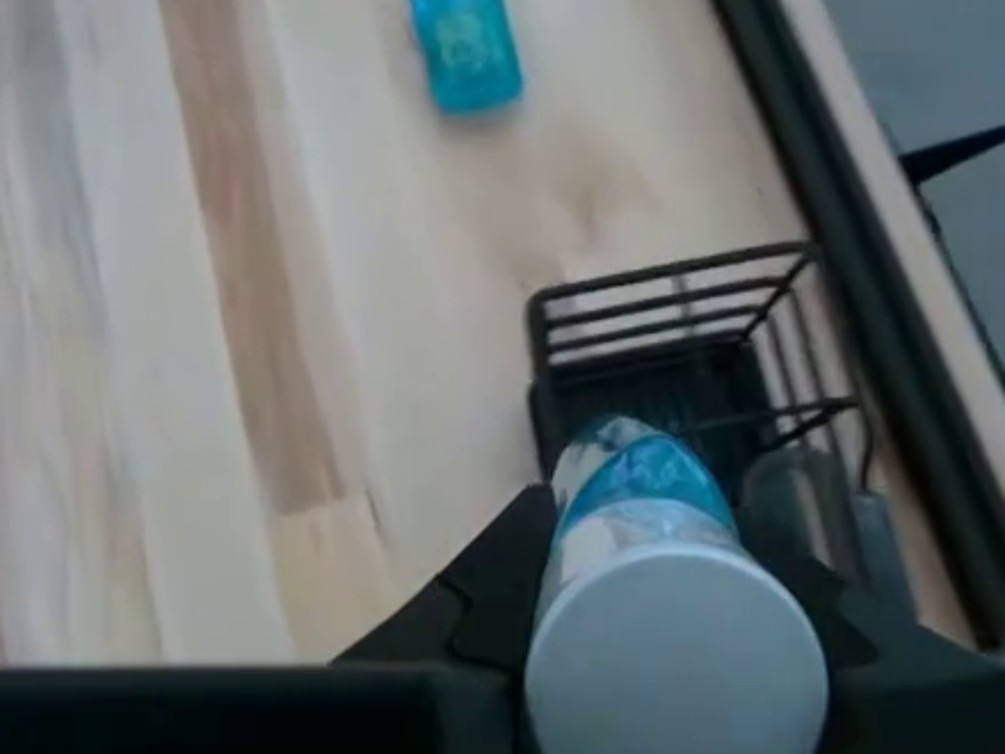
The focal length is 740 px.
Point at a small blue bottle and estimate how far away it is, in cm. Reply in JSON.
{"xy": [460, 12], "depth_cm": 29.2}
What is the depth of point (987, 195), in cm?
119.4
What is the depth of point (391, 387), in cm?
27.8
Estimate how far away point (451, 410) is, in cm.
27.5
